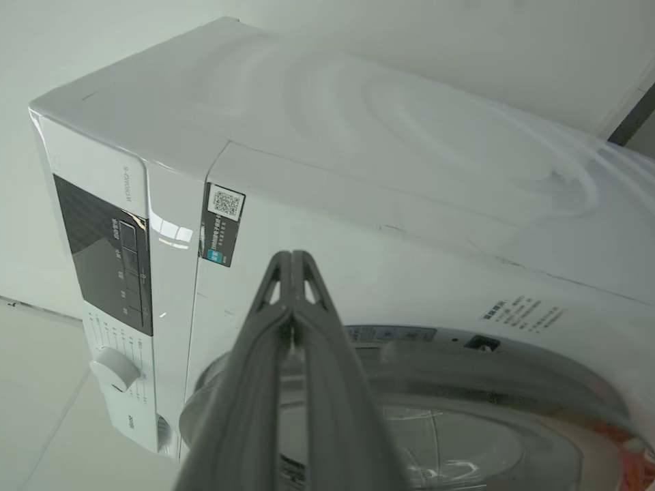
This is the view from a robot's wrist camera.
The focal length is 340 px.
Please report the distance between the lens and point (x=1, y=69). Around 72.5 centimetres.
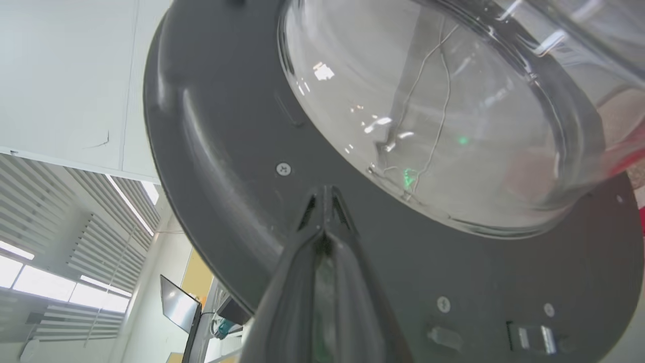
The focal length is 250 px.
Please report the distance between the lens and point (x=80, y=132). Around 93.2 centimetres.
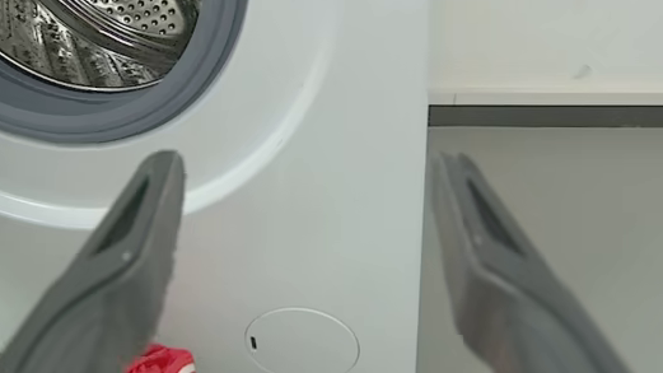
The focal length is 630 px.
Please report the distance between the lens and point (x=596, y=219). Around 92.9 centimetres.
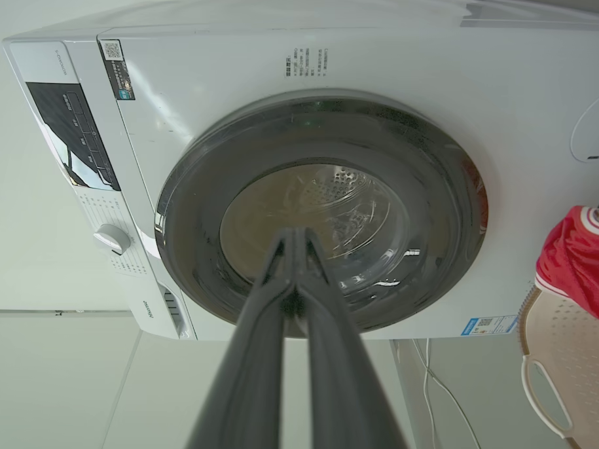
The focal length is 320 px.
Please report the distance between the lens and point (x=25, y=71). Around 36.8 centimetres.
